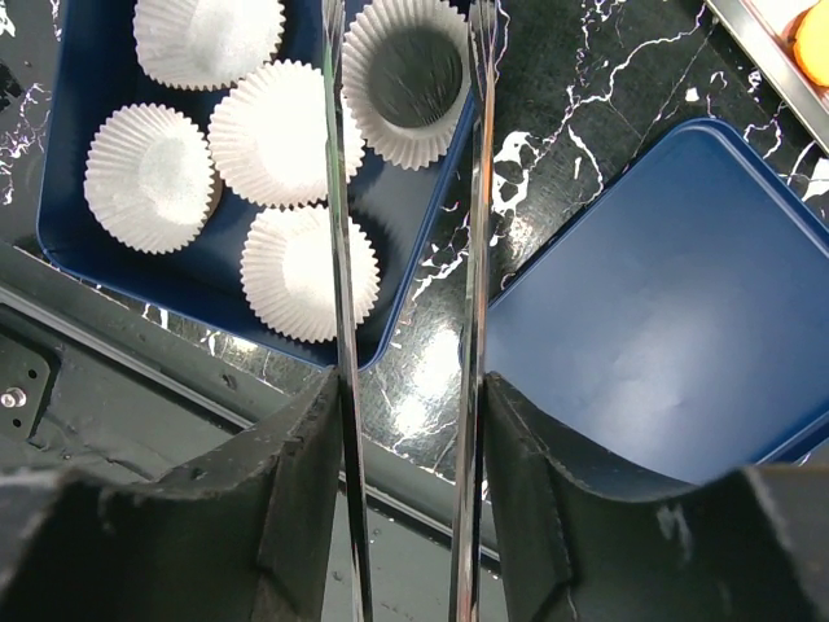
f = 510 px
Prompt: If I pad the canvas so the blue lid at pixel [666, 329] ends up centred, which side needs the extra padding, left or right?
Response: right

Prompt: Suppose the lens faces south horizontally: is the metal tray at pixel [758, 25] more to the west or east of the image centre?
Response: west

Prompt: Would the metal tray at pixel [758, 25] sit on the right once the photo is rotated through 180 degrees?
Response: no

